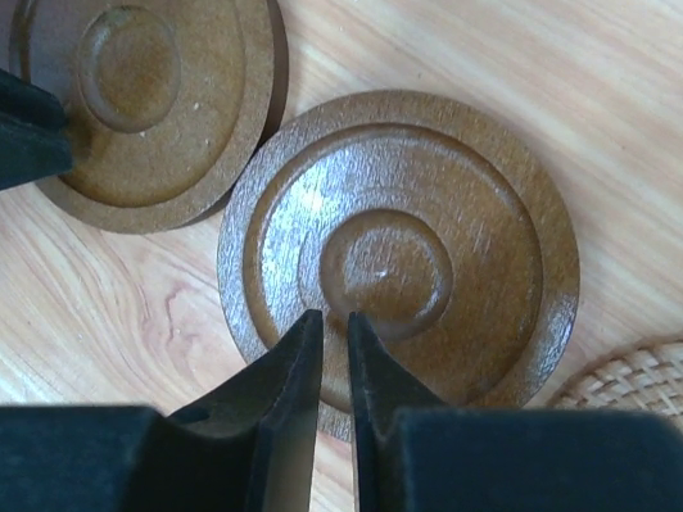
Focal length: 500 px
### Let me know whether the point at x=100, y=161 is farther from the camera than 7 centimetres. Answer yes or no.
Yes

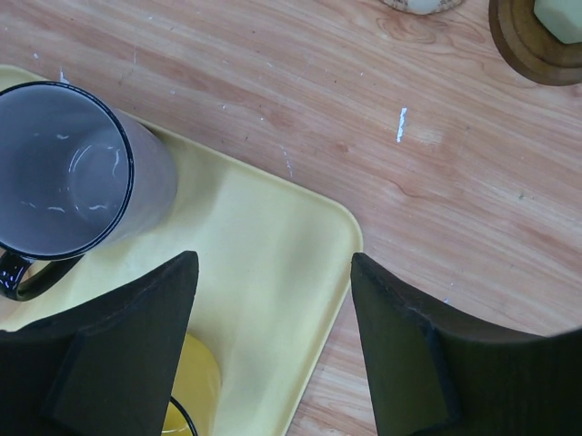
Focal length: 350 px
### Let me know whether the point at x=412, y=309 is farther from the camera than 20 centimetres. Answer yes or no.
No

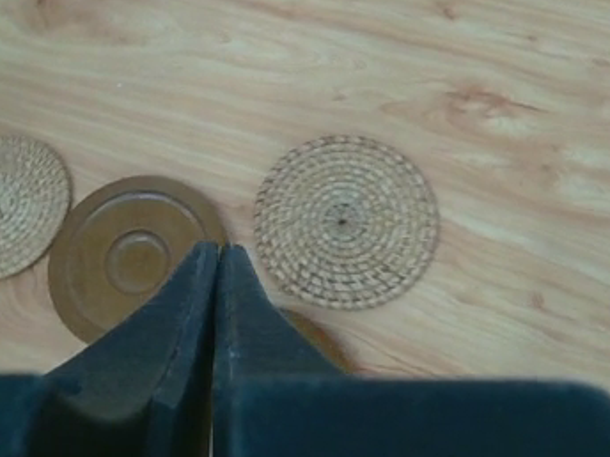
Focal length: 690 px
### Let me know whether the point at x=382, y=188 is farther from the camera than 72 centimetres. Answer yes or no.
No

